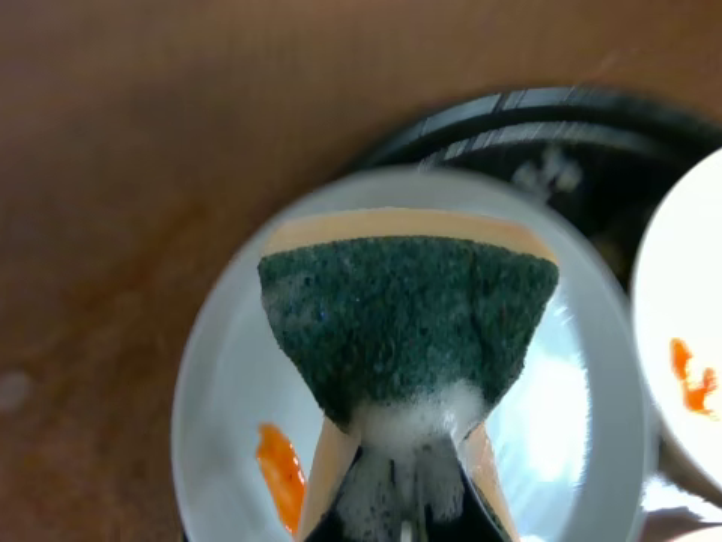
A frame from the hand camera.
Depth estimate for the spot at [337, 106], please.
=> 24.3 centimeters
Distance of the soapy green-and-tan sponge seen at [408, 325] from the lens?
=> 9.0 centimeters
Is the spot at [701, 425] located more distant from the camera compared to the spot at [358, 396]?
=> Yes
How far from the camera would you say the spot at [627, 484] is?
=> 19.9 centimeters
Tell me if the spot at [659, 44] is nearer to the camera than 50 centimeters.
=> Yes
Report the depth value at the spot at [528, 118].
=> 24.1 centimeters
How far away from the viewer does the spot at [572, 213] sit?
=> 23.6 centimeters
